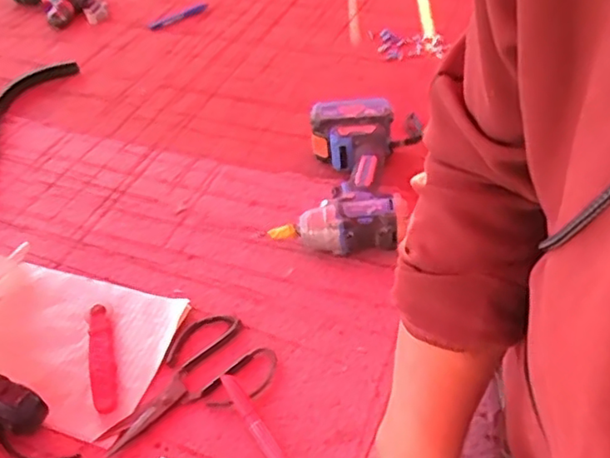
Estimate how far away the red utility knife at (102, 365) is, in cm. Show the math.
Edge pixels: (98, 304), (106, 414)
Actual size across the view ~ 12.2 cm
Size in pixels = sqrt((106 - 98)**2 + (414 - 304)**2) = 110 px
Focal length ~ 610 px
Distance = focal length * actual size / size in pixels = 610 * 12.2 / 110 = 67.7 cm
